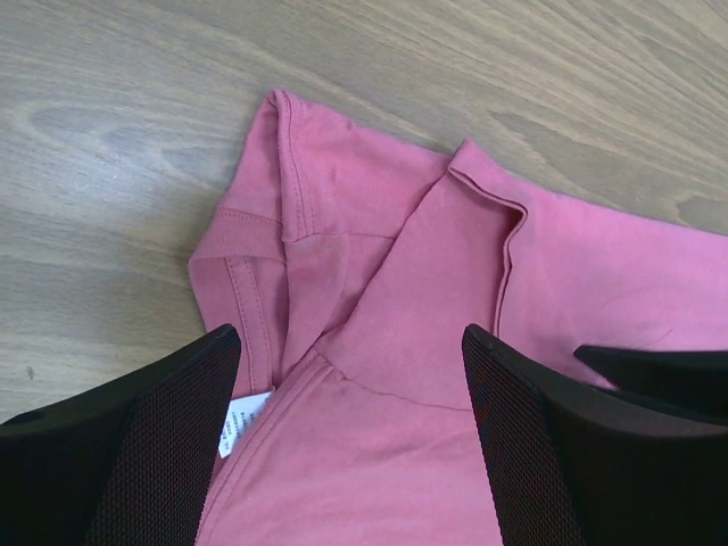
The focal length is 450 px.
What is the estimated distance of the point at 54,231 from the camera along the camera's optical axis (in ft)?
0.613

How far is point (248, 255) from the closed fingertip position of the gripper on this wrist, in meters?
0.083

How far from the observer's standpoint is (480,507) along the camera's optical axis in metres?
0.300

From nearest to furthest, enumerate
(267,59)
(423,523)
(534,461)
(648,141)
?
1. (534,461)
2. (267,59)
3. (423,523)
4. (648,141)

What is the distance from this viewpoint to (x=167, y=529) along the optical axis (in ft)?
0.320

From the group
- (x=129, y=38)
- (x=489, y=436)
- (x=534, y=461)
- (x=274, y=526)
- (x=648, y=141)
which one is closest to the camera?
(x=534, y=461)

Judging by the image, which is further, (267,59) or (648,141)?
(648,141)

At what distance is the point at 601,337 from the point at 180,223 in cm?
28.7

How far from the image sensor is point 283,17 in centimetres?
21.1

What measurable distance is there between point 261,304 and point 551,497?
16.6 centimetres

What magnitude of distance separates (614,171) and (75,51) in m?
0.322

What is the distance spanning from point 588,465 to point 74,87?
222mm

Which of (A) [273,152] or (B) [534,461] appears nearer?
(B) [534,461]

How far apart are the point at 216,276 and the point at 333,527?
155 millimetres

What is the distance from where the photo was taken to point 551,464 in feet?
0.262

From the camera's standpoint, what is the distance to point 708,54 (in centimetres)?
33.4

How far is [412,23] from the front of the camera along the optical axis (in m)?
0.237

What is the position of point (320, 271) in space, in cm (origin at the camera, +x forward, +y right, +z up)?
(22.1, -2.3, 0.4)

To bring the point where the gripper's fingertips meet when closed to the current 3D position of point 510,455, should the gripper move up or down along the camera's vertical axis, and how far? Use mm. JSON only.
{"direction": "down", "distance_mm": 23}

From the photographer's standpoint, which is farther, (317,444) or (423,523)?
(423,523)

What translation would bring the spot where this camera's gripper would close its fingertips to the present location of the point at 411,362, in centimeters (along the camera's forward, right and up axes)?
(10.1, 3.1, -2.8)

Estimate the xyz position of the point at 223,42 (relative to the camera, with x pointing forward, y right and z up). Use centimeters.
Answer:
(20.3, -6.6, 10.8)

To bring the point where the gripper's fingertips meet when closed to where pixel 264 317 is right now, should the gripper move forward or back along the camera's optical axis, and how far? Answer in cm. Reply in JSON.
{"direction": "forward", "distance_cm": 7.2}

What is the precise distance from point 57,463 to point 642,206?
0.371 metres

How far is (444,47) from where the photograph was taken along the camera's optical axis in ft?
0.809

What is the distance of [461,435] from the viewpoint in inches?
11.06

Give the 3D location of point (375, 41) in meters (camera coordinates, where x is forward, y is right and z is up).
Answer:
(0.231, 0.005, 0.123)
